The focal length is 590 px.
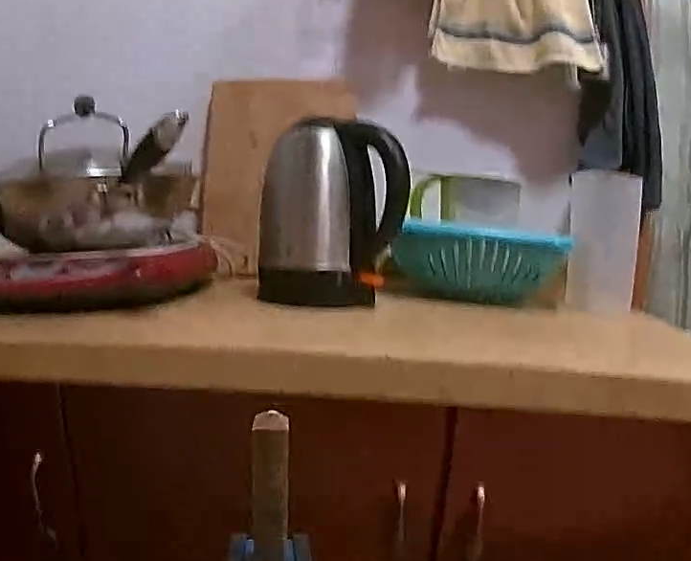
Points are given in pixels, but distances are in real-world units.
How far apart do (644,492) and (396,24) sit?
2.830ft

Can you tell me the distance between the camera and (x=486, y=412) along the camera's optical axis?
50.0 cm

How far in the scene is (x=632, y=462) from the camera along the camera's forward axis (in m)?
0.503

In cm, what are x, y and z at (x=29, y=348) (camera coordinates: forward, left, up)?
(49.0, 29.2, -5.4)

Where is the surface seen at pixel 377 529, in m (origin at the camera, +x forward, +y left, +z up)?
(0.516, -0.034, -0.230)

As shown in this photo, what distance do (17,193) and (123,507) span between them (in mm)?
417

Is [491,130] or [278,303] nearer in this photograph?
[278,303]

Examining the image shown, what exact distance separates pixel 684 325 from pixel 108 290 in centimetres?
133.1

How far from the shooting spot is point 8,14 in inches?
39.91

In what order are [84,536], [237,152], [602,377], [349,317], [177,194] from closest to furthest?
[602,377] < [84,536] < [349,317] < [177,194] < [237,152]

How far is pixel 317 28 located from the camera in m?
1.021

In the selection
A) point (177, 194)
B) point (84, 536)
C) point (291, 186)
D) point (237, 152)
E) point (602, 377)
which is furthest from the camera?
point (237, 152)

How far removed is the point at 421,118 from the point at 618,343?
568 mm

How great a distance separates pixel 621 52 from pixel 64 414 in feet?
3.343

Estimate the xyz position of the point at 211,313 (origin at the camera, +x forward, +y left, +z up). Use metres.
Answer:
(0.645, 0.148, -0.035)

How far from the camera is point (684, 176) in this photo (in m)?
1.299

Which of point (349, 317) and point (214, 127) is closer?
point (349, 317)

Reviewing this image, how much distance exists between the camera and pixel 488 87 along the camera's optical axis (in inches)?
40.31

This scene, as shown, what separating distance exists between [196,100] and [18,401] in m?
0.696

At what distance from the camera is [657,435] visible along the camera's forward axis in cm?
49.8

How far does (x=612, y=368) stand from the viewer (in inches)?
19.82

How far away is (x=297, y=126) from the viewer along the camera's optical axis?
0.709 metres

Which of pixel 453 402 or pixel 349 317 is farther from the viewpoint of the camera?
pixel 349 317
